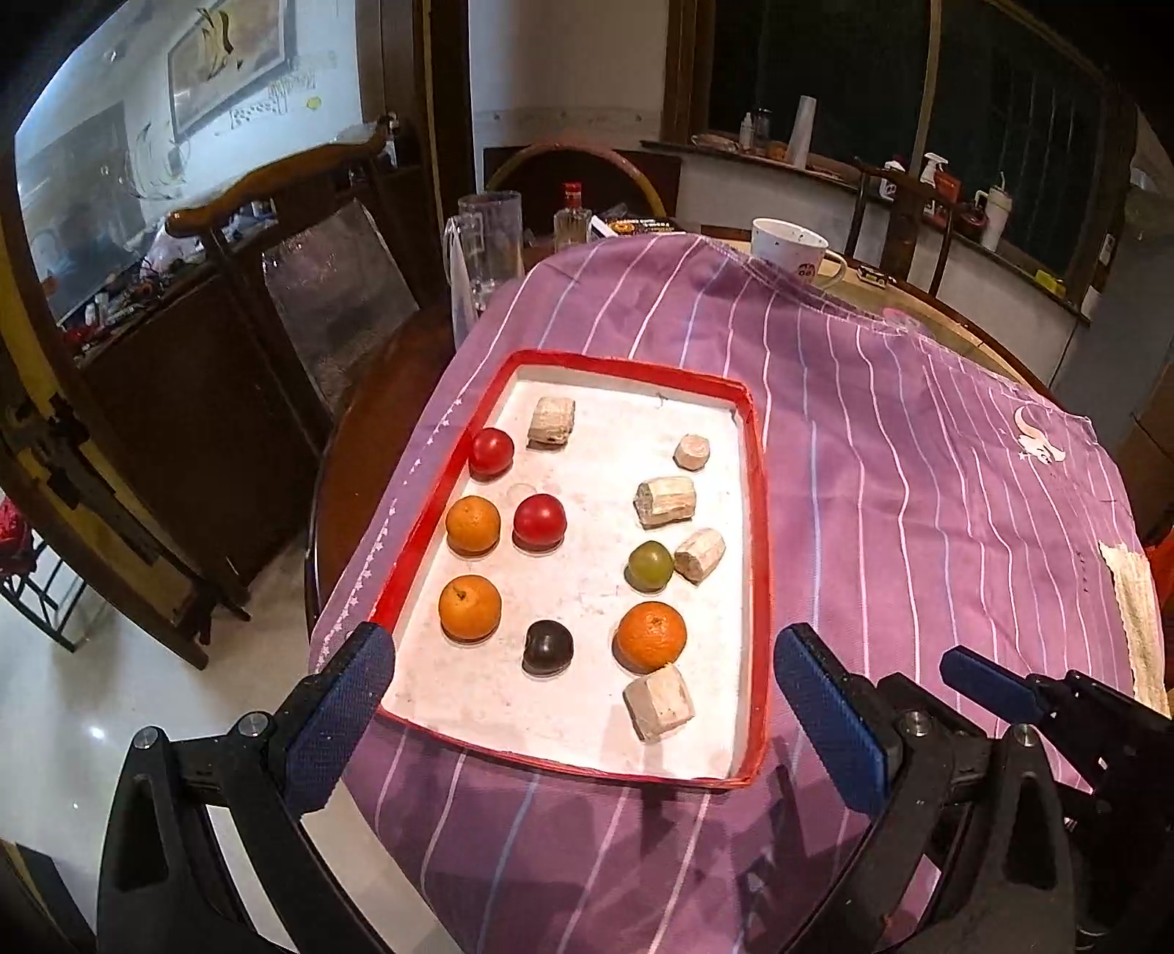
Ignore everything else; how wide is the dark plum near (x=547, y=646) in cm? Reply in plain English. Answer: The breadth of the dark plum near (x=547, y=646) is about 2.6 cm.
Camera-wise, the red-rimmed white tray near (x=759, y=514) or the small bottle near (x=572, y=216), which is closer? Reply in plain English. Answer: Of the small bottle near (x=572, y=216) and the red-rimmed white tray near (x=759, y=514), the one nearer the lens is the red-rimmed white tray.
Is the white mug near (x=792, y=249) nearer the camera than the green fruit near (x=649, y=565), or is it the reverse? Reply in plain English. Answer: Comparing the white mug near (x=792, y=249) with the green fruit near (x=649, y=565), the nearer to the camera is the green fruit.
